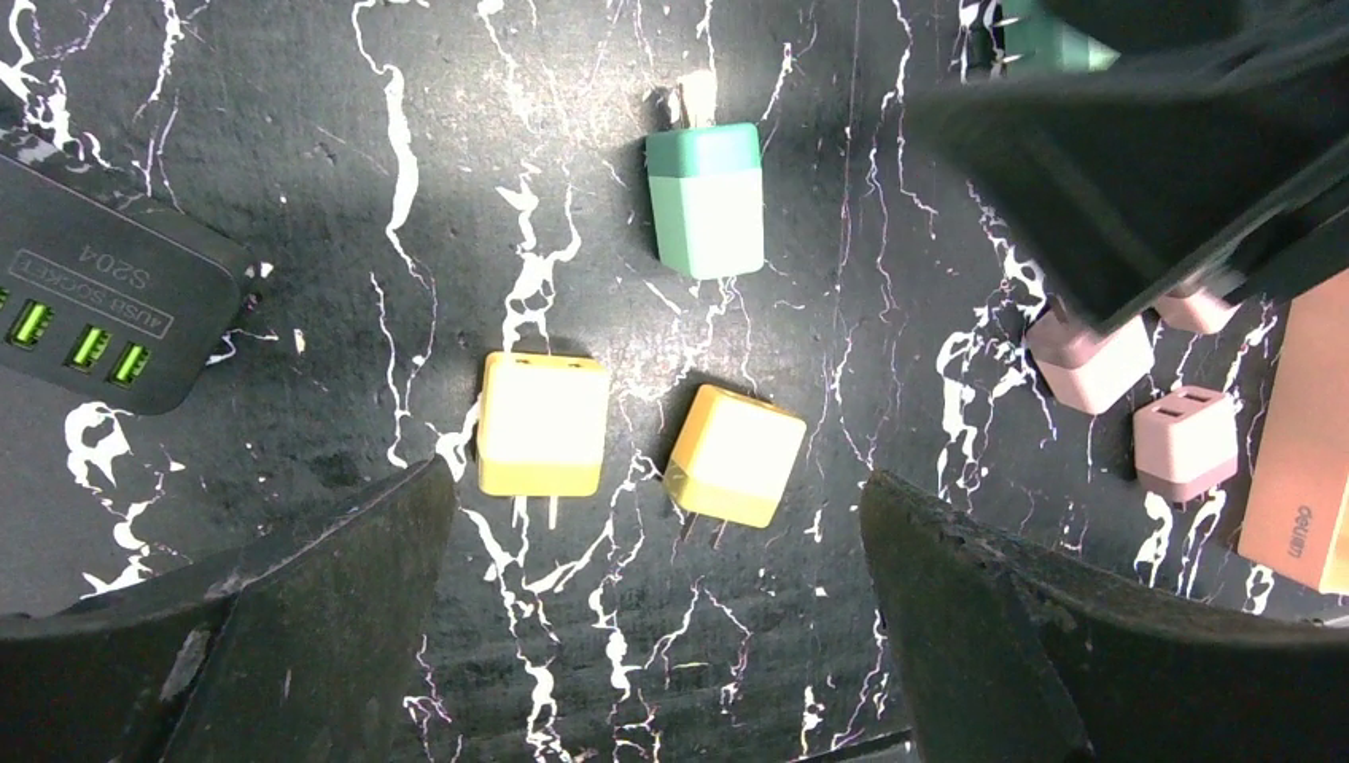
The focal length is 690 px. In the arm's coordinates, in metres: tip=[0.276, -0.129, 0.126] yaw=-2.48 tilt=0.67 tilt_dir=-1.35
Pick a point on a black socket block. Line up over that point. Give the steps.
Black socket block: at (97, 320)
Spot straight below the gripper: (570, 373)
Offset right in the picture: about -0.125 m
Offset up in the picture: about 0.027 m
Picture right, in the arm's axes = (cos(yaw), sin(yaw)) = (cos(-2.48), sin(-2.48)) = (-0.789, -0.614)
Picture up, in the arm's axes = (-sin(yaw), cos(yaw)) = (0.614, -0.789)
Move = offset right * picture right + offset up * picture up = -0.125 * (-0.789, -0.614) + 0.027 * (0.614, -0.789) = (0.115, 0.055) m
Target = tip + move = (0.276, -0.129) + (0.115, 0.055) = (0.391, -0.074) m
Length of the move = sqrt(0.115^2 + 0.055^2) = 0.127 m
Lined up before the move (within 0.02 m)? 0.127 >= 0.02, so no
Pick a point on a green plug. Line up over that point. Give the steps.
Green plug: at (705, 197)
Spot straight below the gripper: (570, 373)
Offset right in the picture: about 0.039 m
Offset up in the picture: about 0.057 m
Picture right, in the arm's axes = (cos(yaw), sin(yaw)) = (cos(-2.48), sin(-2.48)) = (-0.789, -0.614)
Picture up, in the arm's axes = (-sin(yaw), cos(yaw)) = (0.614, -0.789)
Move = offset right * picture right + offset up * picture up = 0.039 * (-0.789, -0.614) + 0.057 * (0.614, -0.789) = (0.004, -0.069) m
Target = tip + move = (0.276, -0.129) + (0.004, -0.069) = (0.280, -0.198) m
Length of the move = sqrt(0.004^2 + (-0.069)^2) = 0.069 m
Lined up before the move (within 0.02 m)? 0.069 >= 0.02, so no
